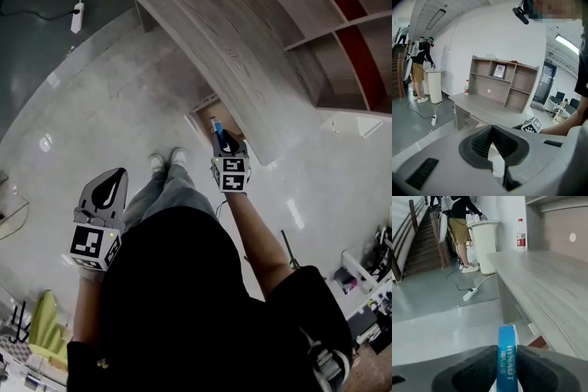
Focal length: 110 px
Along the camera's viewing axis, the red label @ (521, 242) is 67.7 centimeters out.
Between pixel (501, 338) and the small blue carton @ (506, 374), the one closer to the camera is the small blue carton @ (506, 374).
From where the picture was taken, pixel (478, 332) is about 105.0 centimeters away.
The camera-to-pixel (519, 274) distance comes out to 37.2 centimeters.
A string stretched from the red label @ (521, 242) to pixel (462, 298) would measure 81.4 centimeters.
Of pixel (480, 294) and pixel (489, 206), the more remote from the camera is pixel (489, 206).
